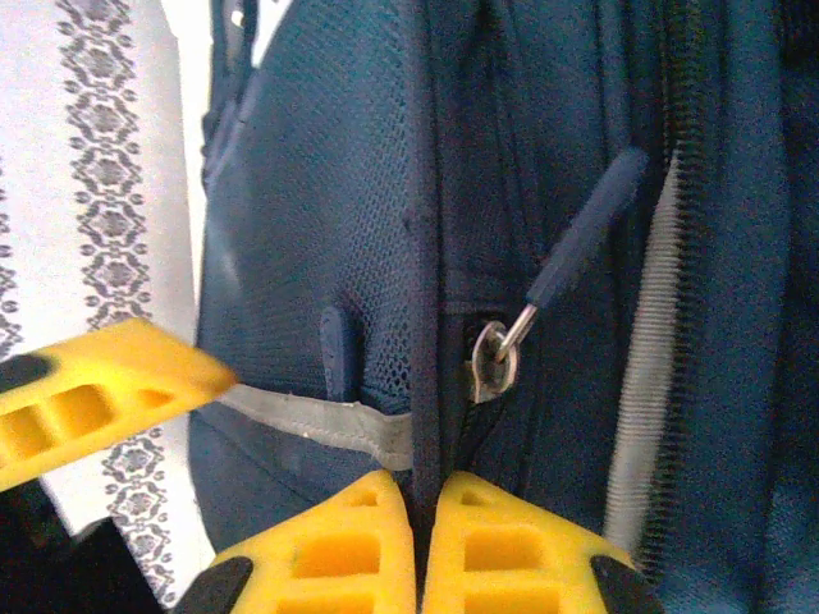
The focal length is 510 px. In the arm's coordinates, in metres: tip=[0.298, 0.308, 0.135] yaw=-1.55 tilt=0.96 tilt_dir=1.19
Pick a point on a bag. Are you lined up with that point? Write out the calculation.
Bag: pixel (411, 154)
Going straight down, the gripper lands at: (491, 472)
Gap right in the image ≈ -0.002 m
Gap up in the image ≈ 0.063 m
Image right, in the arm's axes = (cos(yaw), sin(yaw)) = (cos(-1.55), sin(-1.55)) = (0.021, -1.000)
Image up, in the arm's axes = (-sin(yaw), cos(yaw)) = (1.000, 0.021)
Move = gap right × image right + gap up × image up = -0.002 × (0.021, -1.000) + 0.063 × (1.000, 0.021) = (0.063, 0.003) m
Goal = tip + move = (0.298, 0.308) + (0.063, 0.003) = (0.361, 0.311) m
Distance to move = √(0.063² + 0.003²) = 0.063 m
Lined up (within 0.02 m)? 0.063 ≥ 0.02, so no
